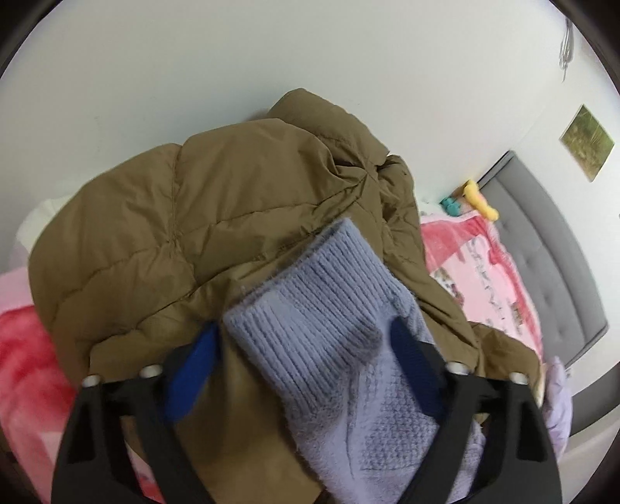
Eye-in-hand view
- Given 0.19 metres, is point 399,349 nearer the camera than that? (yes/no)
- yes
- Given 0.04 metres, is point 164,281 nearer the camera than that? (yes/no)
- no
- Given 0.13 metres, is point 240,78 nearer the camera than that? (yes/no)
- no
- Given 0.086 metres, is point 227,250 nearer the camera than that? (yes/no)
- no
- Given 0.16 metres, is point 223,241 nearer the camera than that? (yes/no)
- yes
- Given 2 metres, is point 472,250 nearer the camera than that? (yes/no)
- yes
- Estimate the camera's range to point 173,355. [m] Answer in a sentence.
- I'd say 0.070 metres.
